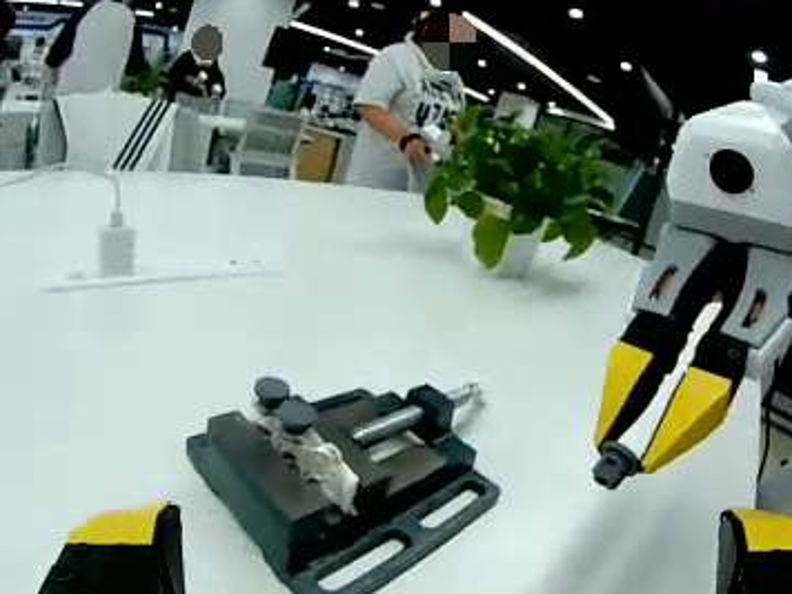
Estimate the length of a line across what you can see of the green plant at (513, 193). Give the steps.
Actual size ≈ 28.5 cm
Edge pixels: (435, 175), (593, 213)
Size in pixels = √((593 − 435)² + (213 − 175)²) = 163 px
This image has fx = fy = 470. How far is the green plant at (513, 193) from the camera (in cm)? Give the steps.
Distance = focal length × actual size / size in pixels = 470 × 28.5 / 163 = 82.2 cm
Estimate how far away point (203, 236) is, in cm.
59.1
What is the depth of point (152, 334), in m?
0.34
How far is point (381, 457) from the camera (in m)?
0.26
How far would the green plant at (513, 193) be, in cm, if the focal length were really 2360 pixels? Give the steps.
Distance = focal length × actual size / size in pixels = 2360 × 28.5 / 163 = 412.6 cm
